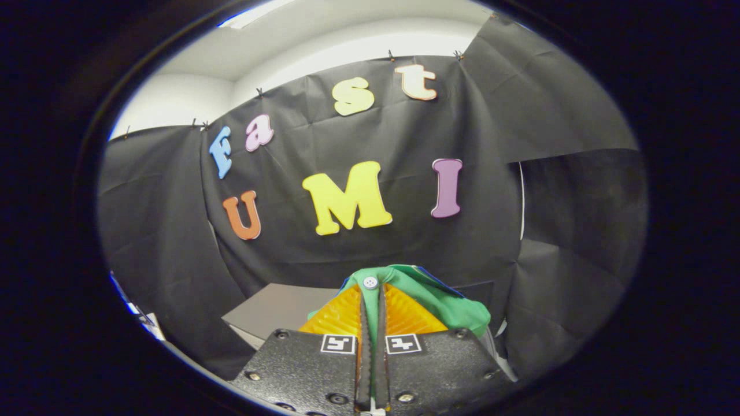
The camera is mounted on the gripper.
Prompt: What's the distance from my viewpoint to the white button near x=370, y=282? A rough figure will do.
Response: About 13 cm.

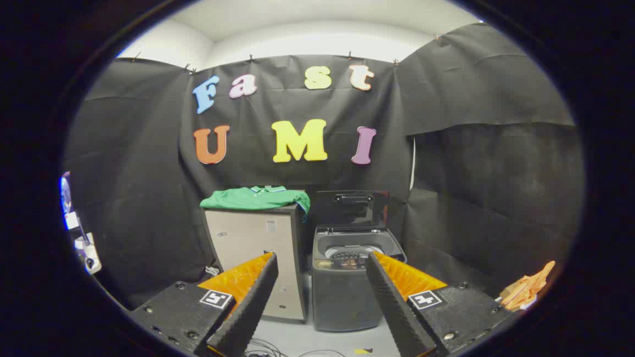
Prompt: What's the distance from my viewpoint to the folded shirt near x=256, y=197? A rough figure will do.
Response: About 62 cm.

